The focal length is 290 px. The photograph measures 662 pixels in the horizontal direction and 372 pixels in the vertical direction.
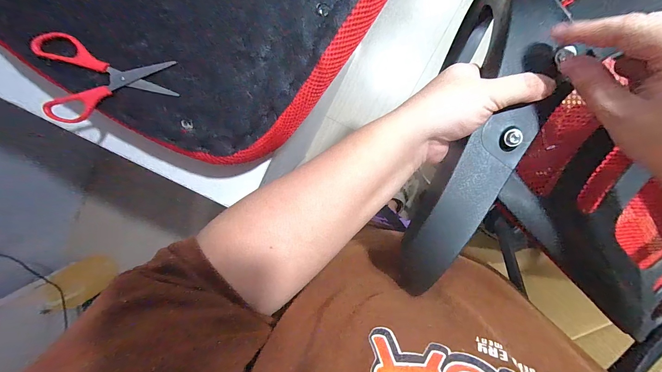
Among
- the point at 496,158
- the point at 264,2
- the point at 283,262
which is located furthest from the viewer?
the point at 264,2

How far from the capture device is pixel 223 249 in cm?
20.0

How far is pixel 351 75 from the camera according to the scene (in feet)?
3.614

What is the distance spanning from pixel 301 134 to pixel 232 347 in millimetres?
963

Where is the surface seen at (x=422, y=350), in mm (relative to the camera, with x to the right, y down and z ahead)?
(52, 93, 162)

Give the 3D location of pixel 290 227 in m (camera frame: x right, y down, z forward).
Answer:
(-0.028, 0.029, 0.201)

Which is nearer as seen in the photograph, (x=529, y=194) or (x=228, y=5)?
(x=529, y=194)

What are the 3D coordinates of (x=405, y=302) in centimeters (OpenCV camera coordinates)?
(5.7, 8.9, 21.8)

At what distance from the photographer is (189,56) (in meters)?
0.310

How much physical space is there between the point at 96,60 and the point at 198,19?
12.0 centimetres

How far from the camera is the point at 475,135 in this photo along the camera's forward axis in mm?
225

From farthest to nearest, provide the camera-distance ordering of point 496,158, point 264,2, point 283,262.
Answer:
point 264,2, point 496,158, point 283,262

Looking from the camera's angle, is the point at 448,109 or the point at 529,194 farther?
the point at 529,194

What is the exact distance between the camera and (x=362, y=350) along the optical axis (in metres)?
0.160

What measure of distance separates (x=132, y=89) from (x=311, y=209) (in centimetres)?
26.2

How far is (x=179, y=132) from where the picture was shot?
33.0 cm

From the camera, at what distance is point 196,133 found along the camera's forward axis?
32.9cm

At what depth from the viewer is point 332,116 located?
3.706ft

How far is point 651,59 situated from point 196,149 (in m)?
0.378

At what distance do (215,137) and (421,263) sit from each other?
257 mm

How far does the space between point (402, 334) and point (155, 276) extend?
164 millimetres

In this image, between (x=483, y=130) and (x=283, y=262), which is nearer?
(x=283, y=262)

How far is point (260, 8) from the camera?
301 millimetres
